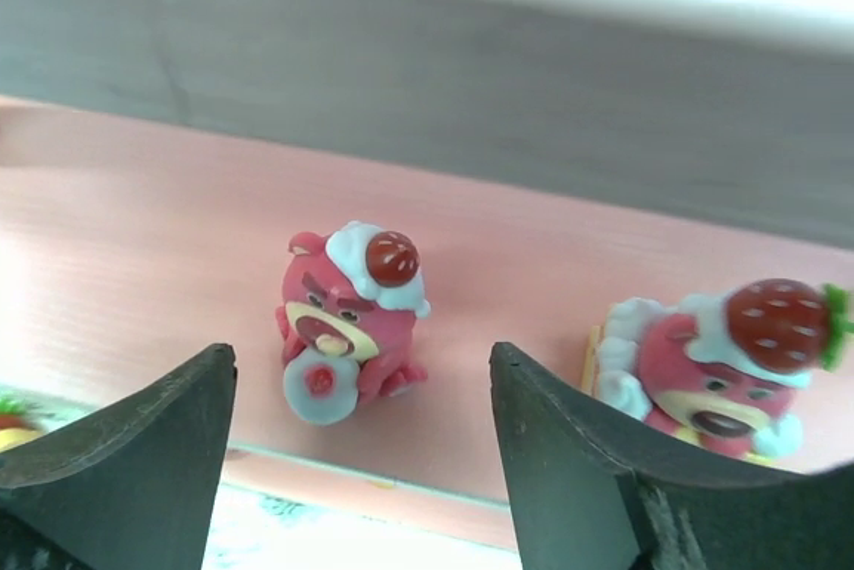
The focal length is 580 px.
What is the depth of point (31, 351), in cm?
18.8
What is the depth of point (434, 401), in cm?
18.3
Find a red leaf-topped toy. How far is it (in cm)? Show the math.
Position in the image: (711, 367)
Endpoints: (615, 306), (808, 382)
Span in pixels = √((808 - 615)² + (382 - 306)²) = 207 px
Physical span ≈ 5.0 cm
Depth = focal length · physical span / span in pixels = 580 · 5.0 / 207 = 14.0 cm
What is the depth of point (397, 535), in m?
0.343
